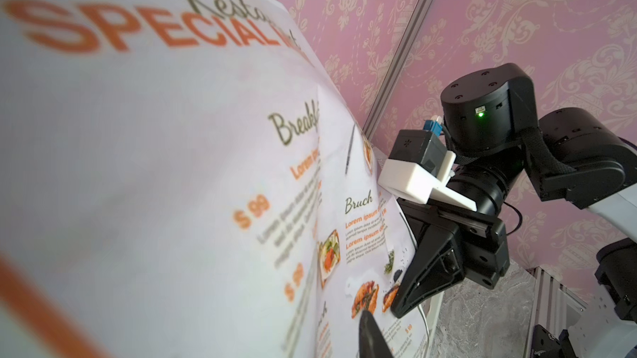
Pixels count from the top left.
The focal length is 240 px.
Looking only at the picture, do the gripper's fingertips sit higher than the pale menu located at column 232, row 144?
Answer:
no
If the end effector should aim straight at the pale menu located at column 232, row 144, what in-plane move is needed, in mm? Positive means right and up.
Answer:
(-26, 70)
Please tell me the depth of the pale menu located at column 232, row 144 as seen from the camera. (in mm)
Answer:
59
